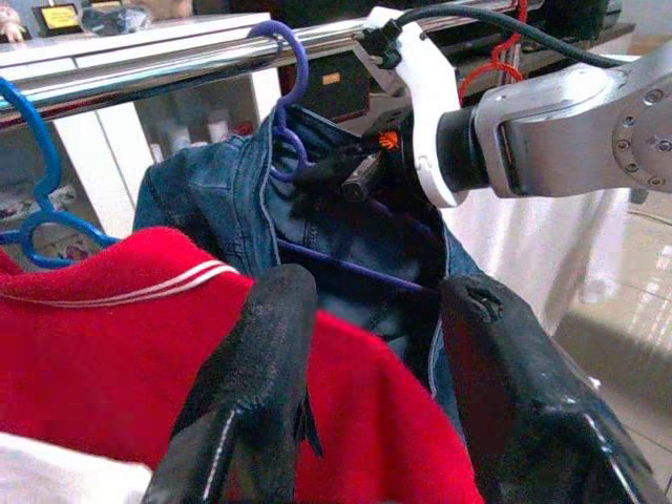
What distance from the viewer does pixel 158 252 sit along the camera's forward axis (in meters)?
0.20

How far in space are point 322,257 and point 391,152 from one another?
0.340ft

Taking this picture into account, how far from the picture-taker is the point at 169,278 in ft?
0.66

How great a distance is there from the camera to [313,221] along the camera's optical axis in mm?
321

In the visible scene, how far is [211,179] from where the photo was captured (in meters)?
0.30

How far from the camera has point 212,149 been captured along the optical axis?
0.31m

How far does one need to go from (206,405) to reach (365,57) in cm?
21.7

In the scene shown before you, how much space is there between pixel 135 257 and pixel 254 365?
6.28 inches

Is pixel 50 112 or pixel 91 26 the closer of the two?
pixel 50 112

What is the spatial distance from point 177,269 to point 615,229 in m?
0.59

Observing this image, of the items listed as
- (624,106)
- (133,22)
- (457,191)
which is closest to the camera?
(624,106)

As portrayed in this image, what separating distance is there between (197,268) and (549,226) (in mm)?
519

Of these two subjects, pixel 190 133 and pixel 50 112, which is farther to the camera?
pixel 190 133

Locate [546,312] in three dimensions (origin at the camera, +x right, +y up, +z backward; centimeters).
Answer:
(32.2, -9.5, -66.8)

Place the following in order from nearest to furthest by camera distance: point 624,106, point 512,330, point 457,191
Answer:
point 512,330, point 624,106, point 457,191

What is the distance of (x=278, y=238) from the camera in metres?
0.32

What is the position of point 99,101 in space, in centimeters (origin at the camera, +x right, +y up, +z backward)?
(-12.2, 7.6, -21.6)

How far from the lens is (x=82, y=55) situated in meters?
0.68

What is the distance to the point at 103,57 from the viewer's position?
27.45 inches

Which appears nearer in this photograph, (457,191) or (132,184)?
(457,191)

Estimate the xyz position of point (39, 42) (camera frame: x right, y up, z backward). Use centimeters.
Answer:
(-52.9, 36.7, -74.9)

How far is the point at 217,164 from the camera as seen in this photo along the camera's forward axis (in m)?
0.30

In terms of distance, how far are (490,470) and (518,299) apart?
3.0 centimetres
